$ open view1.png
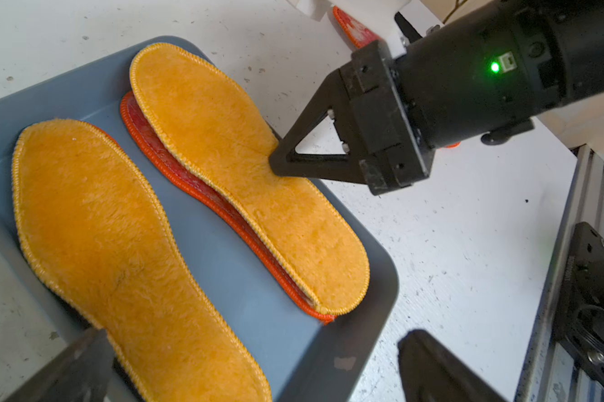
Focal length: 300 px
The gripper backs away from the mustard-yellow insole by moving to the right.
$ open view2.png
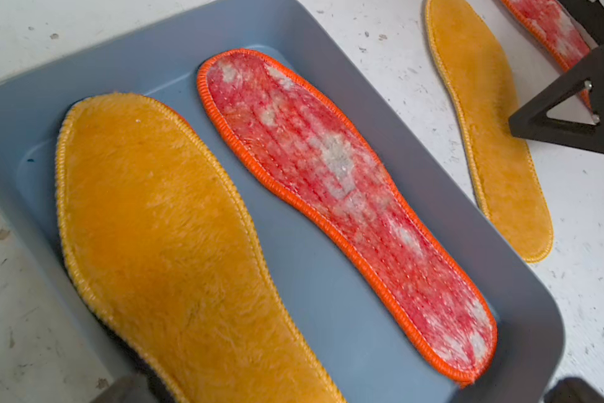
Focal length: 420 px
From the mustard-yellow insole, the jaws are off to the left as seen in the photo.
